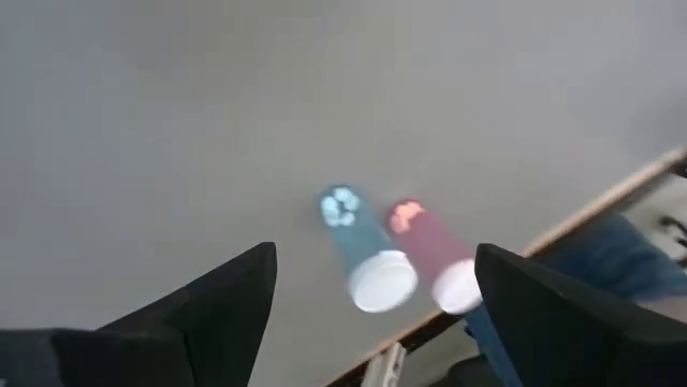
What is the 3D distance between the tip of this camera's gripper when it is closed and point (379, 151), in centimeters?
7.3

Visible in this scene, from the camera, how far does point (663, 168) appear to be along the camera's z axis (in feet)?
0.857

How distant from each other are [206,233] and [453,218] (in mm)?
142

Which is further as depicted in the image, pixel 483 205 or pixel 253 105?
pixel 483 205

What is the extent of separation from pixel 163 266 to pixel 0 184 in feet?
0.220

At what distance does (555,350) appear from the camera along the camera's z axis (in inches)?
2.84

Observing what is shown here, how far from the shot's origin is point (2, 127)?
0.375 ft

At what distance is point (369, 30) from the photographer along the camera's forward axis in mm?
136

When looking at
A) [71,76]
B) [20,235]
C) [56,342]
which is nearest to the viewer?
[56,342]

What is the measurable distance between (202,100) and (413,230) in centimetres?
11.9

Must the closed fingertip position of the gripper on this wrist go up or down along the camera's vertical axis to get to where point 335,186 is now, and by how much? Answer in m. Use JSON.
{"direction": "up", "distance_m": 0.024}

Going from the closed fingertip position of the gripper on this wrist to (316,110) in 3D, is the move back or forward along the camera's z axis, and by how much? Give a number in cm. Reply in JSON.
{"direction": "forward", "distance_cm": 3.7}

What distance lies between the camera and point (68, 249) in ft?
0.478

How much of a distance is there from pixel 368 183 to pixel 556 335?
0.382 feet

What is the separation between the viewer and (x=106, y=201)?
0.457 feet

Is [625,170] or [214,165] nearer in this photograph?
[214,165]

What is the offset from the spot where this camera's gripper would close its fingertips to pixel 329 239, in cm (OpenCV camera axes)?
(-2.0, 0.4, 8.0)

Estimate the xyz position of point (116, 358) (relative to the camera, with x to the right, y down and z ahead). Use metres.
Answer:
(-0.028, 0.020, 0.042)

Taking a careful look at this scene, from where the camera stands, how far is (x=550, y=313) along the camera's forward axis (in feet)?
0.241

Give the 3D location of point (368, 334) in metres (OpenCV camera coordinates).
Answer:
(0.016, 0.102, 0.257)

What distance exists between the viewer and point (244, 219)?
0.165 meters

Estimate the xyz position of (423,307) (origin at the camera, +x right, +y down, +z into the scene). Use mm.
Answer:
(58, 84, 262)

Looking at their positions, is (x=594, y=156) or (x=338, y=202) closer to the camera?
(x=338, y=202)

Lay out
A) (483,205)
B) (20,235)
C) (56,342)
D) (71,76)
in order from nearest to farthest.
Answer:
(56,342)
(71,76)
(20,235)
(483,205)

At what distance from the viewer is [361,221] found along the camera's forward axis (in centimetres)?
17.7

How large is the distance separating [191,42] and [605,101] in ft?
0.723

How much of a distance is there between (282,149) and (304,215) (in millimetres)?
39
